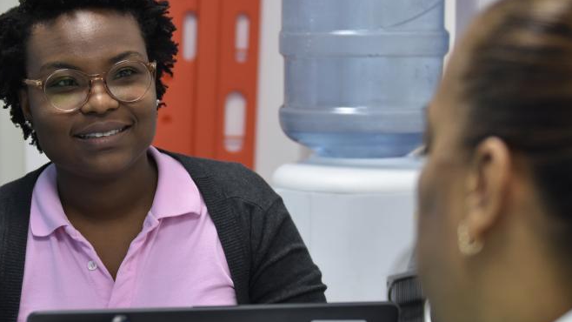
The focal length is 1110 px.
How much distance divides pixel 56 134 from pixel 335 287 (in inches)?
42.3

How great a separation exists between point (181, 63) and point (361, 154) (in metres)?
0.69

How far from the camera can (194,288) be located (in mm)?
1711

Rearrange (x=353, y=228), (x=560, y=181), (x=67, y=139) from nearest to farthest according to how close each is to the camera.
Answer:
(x=560, y=181) → (x=67, y=139) → (x=353, y=228)

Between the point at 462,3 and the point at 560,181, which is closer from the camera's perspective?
the point at 560,181

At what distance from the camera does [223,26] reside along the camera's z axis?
11.3ft

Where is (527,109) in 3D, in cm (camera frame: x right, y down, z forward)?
(16, -3, 74)

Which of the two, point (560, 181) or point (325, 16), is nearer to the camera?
point (560, 181)

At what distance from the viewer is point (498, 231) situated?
0.77 meters

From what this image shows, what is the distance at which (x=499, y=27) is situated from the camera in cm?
78

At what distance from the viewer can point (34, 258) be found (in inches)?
66.0

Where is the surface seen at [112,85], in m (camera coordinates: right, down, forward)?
(-0.27, -0.12, 1.73)

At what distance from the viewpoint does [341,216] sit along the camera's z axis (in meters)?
2.60

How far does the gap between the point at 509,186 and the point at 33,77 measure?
1.15 meters

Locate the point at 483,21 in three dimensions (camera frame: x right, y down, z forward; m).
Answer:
(0.14, -0.10, 0.80)

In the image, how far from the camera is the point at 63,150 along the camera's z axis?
5.65 feet

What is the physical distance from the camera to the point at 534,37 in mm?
745

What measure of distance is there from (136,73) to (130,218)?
234 millimetres

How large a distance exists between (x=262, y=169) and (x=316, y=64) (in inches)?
19.7

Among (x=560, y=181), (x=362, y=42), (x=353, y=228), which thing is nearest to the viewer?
(x=560, y=181)

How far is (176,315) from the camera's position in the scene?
44.8 inches

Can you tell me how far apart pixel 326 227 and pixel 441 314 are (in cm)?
176

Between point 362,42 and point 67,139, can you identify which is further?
point 362,42
